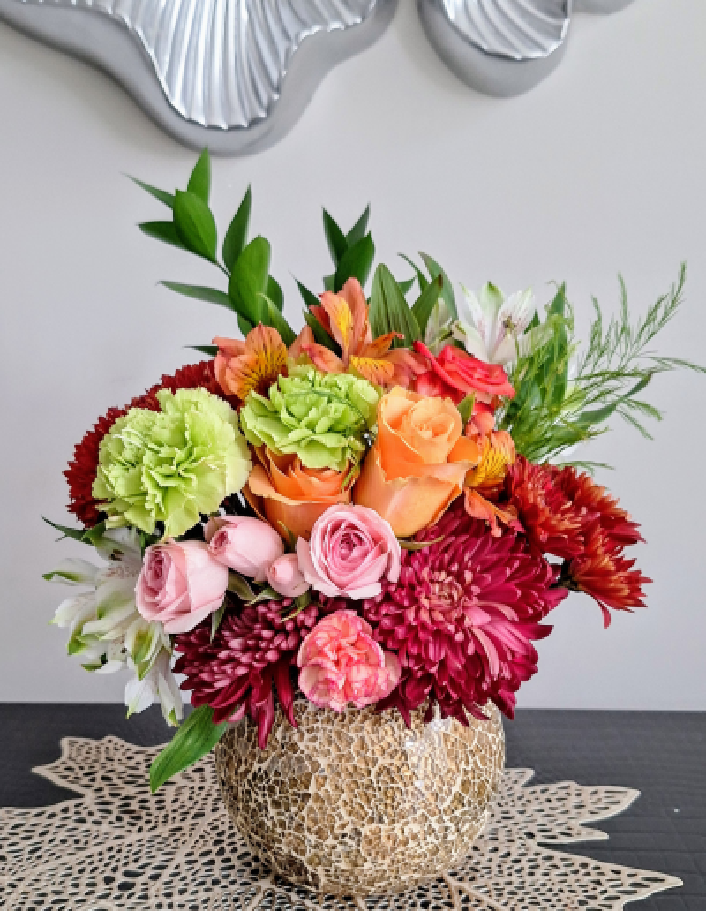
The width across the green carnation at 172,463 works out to 76 millimetres.
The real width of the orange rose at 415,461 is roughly 45 millimetres.
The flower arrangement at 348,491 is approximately 324 millimetres in width.
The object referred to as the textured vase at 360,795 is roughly 134 millimetres long.
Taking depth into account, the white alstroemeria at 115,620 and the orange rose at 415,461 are 173 millimetres apart.
